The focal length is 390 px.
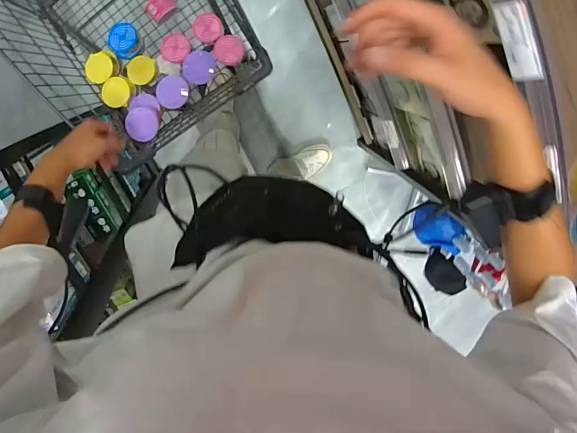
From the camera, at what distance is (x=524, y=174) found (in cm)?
29.6

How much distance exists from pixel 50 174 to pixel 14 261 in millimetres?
174

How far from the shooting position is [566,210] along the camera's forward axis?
1.415 feet

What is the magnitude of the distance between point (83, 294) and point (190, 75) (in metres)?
0.522

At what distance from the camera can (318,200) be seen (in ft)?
1.579

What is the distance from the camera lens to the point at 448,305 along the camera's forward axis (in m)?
1.867

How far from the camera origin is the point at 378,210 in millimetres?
1551

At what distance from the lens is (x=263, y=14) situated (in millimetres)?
1228

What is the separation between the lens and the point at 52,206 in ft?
1.390

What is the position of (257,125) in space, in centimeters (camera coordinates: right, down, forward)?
(-11.0, -32.4, 138.0)

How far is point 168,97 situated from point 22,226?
1.745 feet

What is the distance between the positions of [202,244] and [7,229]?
0.785 feet

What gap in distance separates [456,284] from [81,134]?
3.500ft

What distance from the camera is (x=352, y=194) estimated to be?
5.110ft

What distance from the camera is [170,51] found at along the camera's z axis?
0.780 metres

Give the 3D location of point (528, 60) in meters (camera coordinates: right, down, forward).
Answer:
(0.275, -0.165, 0.357)

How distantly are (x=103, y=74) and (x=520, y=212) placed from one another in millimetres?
805

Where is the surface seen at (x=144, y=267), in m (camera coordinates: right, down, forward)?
(-0.181, 0.069, 0.473)
